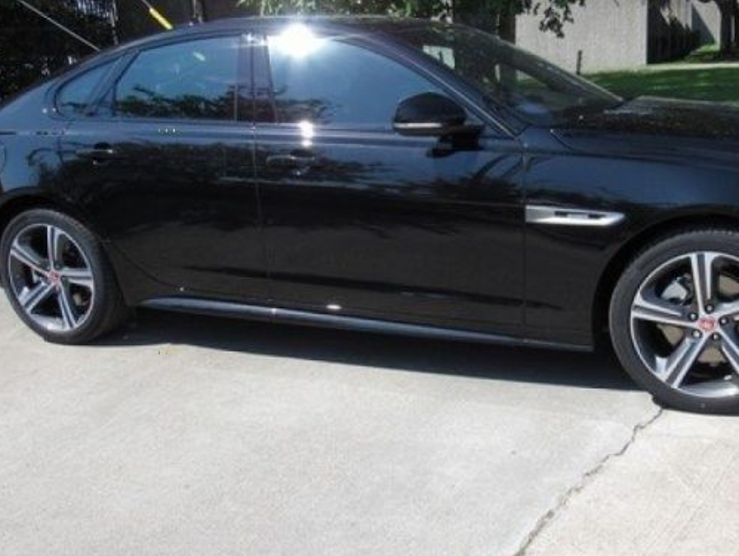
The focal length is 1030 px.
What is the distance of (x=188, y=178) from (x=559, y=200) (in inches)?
71.1

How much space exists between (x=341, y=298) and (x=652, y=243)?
1434 mm

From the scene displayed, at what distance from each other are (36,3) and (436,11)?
5517 millimetres

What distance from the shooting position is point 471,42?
5.02m

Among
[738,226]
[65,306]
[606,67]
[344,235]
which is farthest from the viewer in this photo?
[606,67]

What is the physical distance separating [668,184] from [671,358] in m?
0.70

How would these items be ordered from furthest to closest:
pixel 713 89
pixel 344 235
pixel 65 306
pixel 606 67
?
pixel 606 67
pixel 713 89
pixel 65 306
pixel 344 235

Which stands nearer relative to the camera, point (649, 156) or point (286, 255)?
point (649, 156)

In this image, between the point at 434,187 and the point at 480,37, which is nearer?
the point at 434,187

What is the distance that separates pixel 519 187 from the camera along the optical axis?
4.15 metres

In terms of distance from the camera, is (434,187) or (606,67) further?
(606,67)

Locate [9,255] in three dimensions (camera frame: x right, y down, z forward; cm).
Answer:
(-188, -12, 556)

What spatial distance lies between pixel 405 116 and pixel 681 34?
41.0m

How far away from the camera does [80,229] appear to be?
5.27 metres

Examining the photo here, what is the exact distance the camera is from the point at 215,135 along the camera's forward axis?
4.84 m

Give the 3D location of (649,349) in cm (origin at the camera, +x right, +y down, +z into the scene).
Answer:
(113, 29, 408)

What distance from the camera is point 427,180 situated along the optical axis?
14.2 feet

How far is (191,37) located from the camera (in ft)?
16.6

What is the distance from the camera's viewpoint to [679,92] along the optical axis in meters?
19.2

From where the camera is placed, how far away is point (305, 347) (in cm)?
522

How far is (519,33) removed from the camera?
105ft

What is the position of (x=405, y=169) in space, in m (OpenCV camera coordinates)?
(0.15, -0.46, 4.37)

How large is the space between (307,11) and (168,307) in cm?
680
